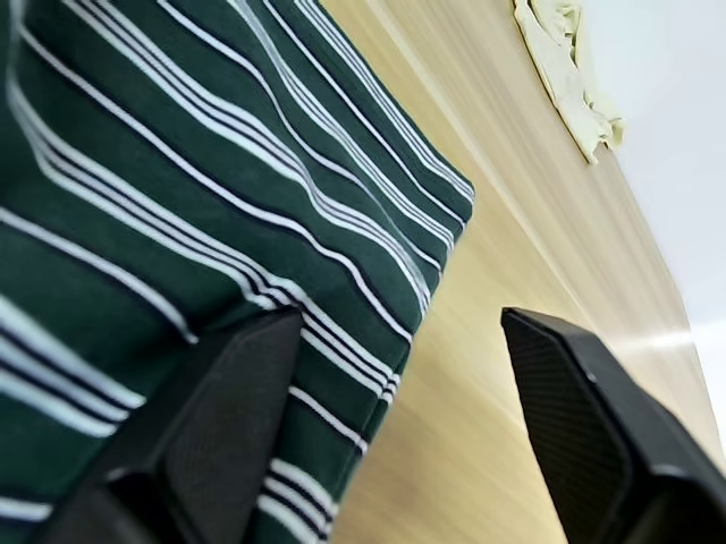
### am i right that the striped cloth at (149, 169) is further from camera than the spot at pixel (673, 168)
No.

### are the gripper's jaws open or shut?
The jaws are open, with a wide gap between them.

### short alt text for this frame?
Gripper over fabric on a wooden surface

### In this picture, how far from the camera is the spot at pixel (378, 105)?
~165 millimetres.

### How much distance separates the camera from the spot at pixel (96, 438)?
~67 millimetres.

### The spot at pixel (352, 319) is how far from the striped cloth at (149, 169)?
~66 millimetres.

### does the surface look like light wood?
Yes, light wood grain

